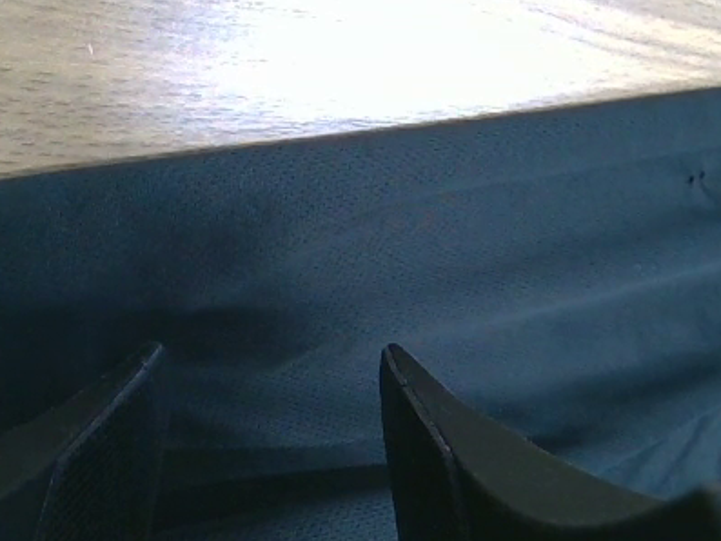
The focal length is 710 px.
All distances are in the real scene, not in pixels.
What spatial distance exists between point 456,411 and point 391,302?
0.084m

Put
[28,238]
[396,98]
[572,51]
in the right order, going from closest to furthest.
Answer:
[28,238] < [396,98] < [572,51]

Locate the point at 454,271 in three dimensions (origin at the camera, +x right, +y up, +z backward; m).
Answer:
(0.025, 0.000, -0.195)

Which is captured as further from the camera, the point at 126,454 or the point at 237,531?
the point at 237,531

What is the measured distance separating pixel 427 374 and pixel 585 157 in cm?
10.3

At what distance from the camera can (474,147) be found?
182 millimetres

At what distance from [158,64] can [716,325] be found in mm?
208

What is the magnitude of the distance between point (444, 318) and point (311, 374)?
0.041m

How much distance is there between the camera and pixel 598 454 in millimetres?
237

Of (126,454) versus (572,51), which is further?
(572,51)

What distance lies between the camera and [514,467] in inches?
3.34

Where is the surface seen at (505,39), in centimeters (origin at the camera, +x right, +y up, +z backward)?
(3.5, 5.7, -17.8)

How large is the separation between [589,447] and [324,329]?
10.7 cm

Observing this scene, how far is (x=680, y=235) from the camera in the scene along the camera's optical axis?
0.231 meters

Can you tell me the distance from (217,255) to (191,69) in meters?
0.041

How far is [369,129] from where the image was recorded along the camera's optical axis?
167 mm

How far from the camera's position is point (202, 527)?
183 mm

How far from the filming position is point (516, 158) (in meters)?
0.190

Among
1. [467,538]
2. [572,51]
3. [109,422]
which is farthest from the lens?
[572,51]

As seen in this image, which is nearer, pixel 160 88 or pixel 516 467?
pixel 516 467

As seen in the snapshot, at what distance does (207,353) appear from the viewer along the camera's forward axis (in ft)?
0.551

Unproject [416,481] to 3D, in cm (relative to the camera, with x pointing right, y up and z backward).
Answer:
(0.8, -3.0, -10.1)

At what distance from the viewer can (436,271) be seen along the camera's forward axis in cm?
19.2
